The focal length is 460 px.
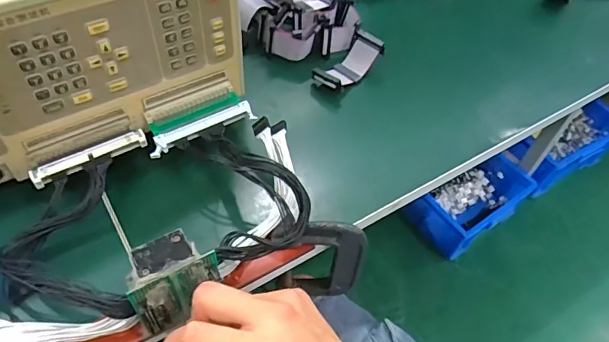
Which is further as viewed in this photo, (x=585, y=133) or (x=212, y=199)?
(x=585, y=133)

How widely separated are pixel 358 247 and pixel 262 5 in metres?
0.338

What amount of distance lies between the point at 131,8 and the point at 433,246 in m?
1.094

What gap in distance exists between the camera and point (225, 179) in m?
0.456

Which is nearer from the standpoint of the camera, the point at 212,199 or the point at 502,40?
the point at 212,199

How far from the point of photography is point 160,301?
0.317 m

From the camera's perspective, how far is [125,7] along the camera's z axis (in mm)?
367

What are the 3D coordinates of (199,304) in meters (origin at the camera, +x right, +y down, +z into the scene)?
(-0.067, 0.085, 0.291)

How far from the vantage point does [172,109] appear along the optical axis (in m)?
0.458

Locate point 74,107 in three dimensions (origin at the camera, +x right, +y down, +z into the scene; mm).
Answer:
(-201, -56, 400)

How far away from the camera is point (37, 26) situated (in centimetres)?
33.5

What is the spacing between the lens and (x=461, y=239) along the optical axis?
3.909ft

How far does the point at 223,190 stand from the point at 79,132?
142mm

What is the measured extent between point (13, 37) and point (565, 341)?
1.274 m

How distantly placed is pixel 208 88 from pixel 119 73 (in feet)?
0.312

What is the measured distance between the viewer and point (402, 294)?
1.187 m

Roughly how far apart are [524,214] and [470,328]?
0.432m

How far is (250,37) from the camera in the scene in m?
0.591

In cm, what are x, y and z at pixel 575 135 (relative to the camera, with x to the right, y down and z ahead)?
(86.9, -11.4, 146.4)

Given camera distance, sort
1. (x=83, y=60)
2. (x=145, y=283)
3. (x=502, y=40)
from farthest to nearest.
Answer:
(x=502, y=40)
(x=83, y=60)
(x=145, y=283)

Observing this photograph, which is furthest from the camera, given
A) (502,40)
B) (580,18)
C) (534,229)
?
(534,229)

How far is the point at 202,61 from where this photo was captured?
44.6 centimetres

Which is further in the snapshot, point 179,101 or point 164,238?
point 179,101
